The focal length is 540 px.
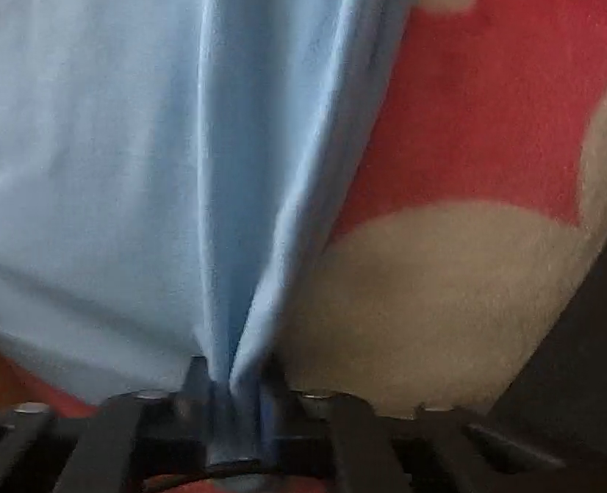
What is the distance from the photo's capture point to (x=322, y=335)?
148 millimetres

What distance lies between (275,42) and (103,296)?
0.10m

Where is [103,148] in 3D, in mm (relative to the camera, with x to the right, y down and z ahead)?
(-57, -28, 148)

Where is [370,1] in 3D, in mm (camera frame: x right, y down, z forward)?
(14, -48, 100)

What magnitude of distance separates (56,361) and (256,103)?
12.3 cm

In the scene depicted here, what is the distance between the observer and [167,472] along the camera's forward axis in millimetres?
86

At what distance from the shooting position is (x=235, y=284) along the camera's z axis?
12.7 cm

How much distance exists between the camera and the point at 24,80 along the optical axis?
14.9 cm

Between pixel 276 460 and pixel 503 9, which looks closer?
pixel 276 460

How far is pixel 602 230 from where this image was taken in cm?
12.6

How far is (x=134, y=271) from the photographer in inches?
6.18

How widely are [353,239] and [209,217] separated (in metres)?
0.04

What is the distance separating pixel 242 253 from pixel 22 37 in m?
0.10

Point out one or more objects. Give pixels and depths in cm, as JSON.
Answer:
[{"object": "blanket", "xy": [532, 27], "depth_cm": 11.5}]

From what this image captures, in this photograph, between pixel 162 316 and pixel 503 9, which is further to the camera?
pixel 162 316

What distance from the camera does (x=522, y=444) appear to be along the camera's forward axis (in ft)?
0.25

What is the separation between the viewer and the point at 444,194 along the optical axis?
131 millimetres

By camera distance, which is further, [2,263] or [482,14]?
[2,263]
